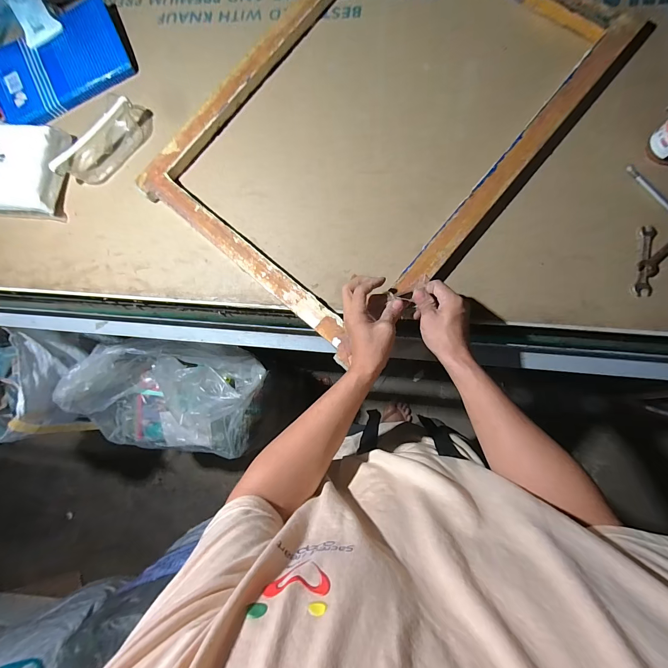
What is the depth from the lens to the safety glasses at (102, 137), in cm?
60.9
